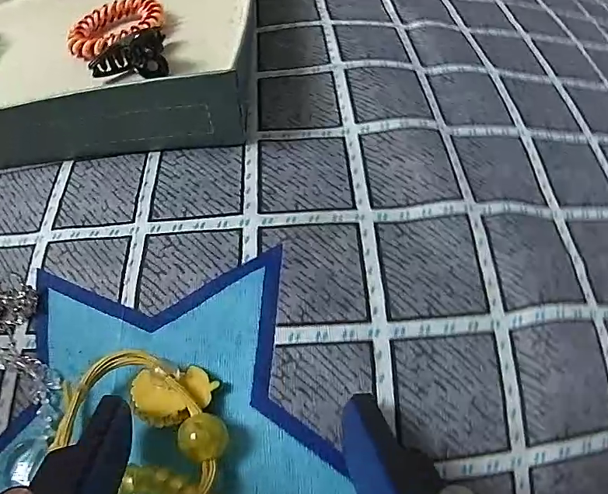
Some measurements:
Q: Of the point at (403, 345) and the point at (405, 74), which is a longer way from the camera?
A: The point at (405, 74)
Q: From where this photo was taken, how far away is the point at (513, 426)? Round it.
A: 0.12 metres
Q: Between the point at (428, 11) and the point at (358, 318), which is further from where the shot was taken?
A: The point at (428, 11)
